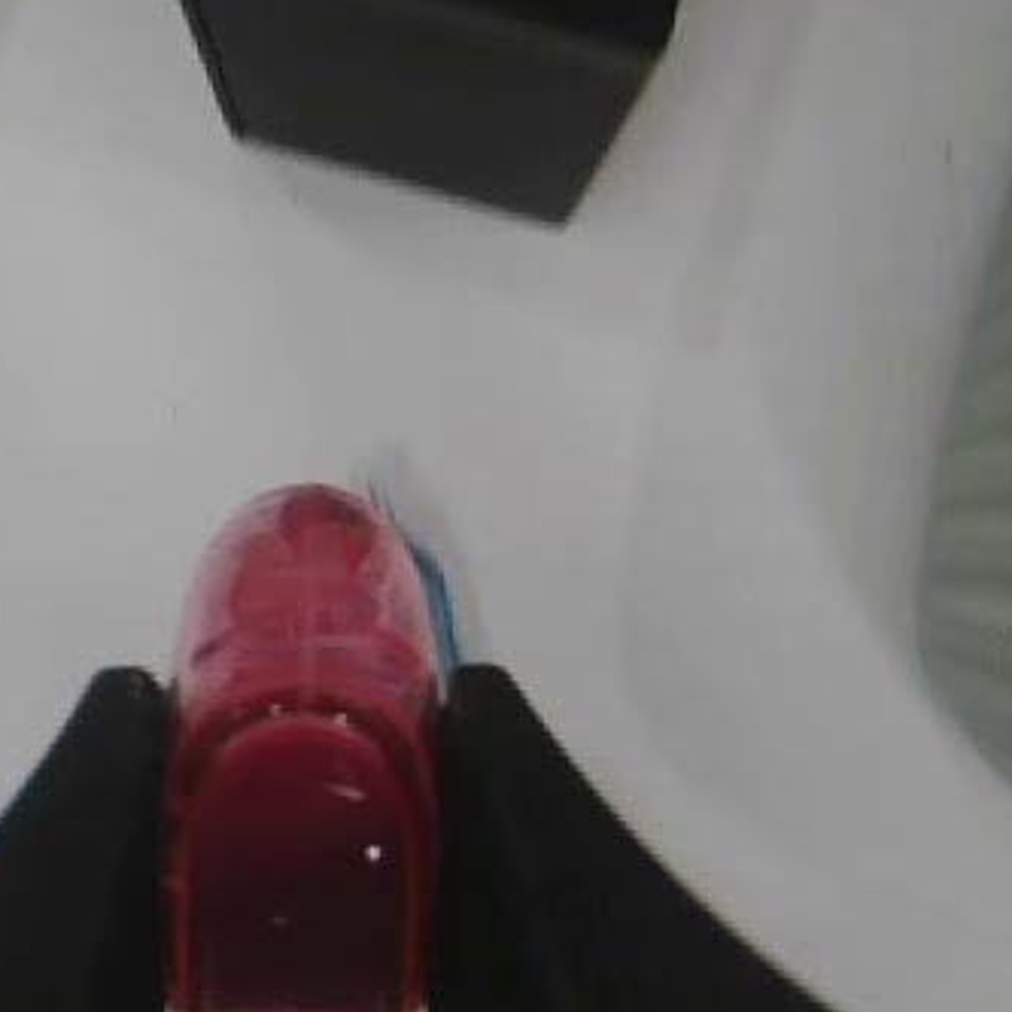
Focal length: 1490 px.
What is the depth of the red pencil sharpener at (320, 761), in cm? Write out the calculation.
Actual size ≈ 1.9 cm
Edges: (172, 756), (434, 765)
Apparent size = √((434 − 172)² + (765 − 756)²) = 262 px
Depth = focal length × actual size / apparent size = 1490 × 1.9 / 262 = 10.8 cm
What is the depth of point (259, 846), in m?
0.103
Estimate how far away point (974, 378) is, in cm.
27.7
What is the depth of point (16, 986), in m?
0.075
